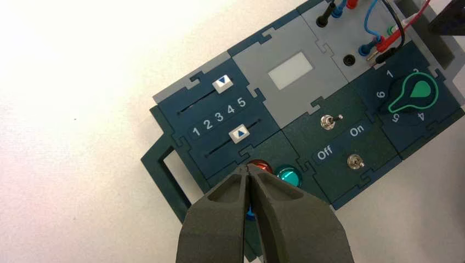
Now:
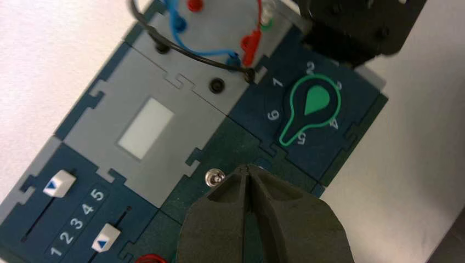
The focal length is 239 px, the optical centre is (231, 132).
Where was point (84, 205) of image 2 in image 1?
[229, 106]
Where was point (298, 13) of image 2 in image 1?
[417, 34]
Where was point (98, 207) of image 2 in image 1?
[238, 111]
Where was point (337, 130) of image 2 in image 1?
[422, 121]
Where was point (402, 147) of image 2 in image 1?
[449, 172]
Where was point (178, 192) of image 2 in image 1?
[298, 122]
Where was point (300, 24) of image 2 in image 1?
[416, 42]
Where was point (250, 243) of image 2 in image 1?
[336, 180]
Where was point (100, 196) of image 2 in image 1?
[243, 104]
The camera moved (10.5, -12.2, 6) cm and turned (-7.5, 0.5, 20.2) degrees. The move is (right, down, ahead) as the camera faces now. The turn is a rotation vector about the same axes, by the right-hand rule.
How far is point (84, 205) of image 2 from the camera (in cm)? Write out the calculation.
Match in image 1: (229, 106)
Lens distortion: small
With the camera's turn undone = (229, 106) rotated by (7.5, -0.5, -20.2) degrees = (212, 77)
Parallax in x = 212 − 84 = 128 px
Pixels from centre = 212 − 231 = -19 px
Depth = (focal length × move right − pixels from centre × move ahead) ÷ parallax = (239 × 10.5 − (-19) × 6) ÷ 128 = (2509.5 − (-114)) ÷ 128 = 2623.5 ÷ 128 = 20.5 cm
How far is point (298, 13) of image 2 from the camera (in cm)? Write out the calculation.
Match in image 1: (417, 34)
Lens distortion: small
With the camera's turn undone = (417, 34) rotated by (7.5, -0.5, -20.2) degrees = (375, -68)
Parallax in y = -68 − 13 = -81 px
Pixels from centre = -68 − 132 = -200 px
Depth = (focal length × move down − pixels from centre × move ahead) ÷ parallax = (239 × (-12.2) − (-200) × 6) ÷ (-81) = (-2915.8 − (-1200)) ÷ (-81) = -1715.8 ÷ (-81) = 21.2 cm
